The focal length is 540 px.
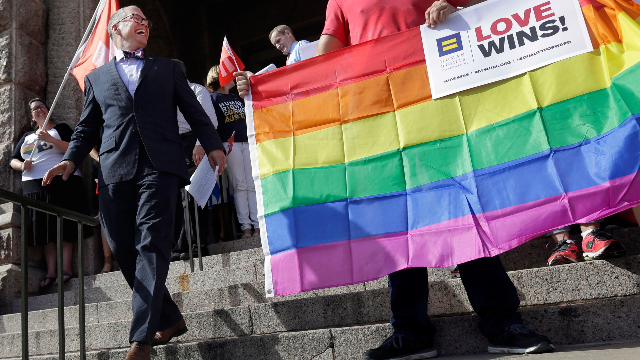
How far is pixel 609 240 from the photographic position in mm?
2564

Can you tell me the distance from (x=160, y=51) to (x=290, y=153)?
25.0 ft

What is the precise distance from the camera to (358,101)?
2.96 meters

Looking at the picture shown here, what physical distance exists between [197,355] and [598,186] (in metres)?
2.15

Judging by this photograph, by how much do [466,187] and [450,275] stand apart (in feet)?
2.67

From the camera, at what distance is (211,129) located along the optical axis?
3.11 m

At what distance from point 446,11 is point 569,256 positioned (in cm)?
141

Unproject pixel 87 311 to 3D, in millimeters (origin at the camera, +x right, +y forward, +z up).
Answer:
(-1748, 4051, -987)

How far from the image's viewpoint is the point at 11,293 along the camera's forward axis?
17.0 feet

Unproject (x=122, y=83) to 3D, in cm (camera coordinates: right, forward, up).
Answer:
(-112, 305, 55)

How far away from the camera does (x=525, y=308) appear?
2527 mm

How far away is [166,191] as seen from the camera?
285 centimetres

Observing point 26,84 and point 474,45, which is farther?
point 26,84

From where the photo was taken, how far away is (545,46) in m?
2.63

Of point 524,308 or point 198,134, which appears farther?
point 198,134

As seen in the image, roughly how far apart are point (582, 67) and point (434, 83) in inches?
27.3

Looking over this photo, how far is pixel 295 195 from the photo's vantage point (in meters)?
2.91

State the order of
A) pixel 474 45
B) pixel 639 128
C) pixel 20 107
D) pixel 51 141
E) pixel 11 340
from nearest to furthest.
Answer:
pixel 639 128
pixel 474 45
pixel 11 340
pixel 51 141
pixel 20 107

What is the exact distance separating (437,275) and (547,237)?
666mm

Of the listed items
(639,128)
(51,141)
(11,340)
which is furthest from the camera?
(51,141)

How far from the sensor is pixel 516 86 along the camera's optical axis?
2.65 meters

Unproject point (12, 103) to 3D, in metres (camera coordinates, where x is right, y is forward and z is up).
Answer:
(-3.42, 6.01, 0.85)

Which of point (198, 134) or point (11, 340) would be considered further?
point (11, 340)
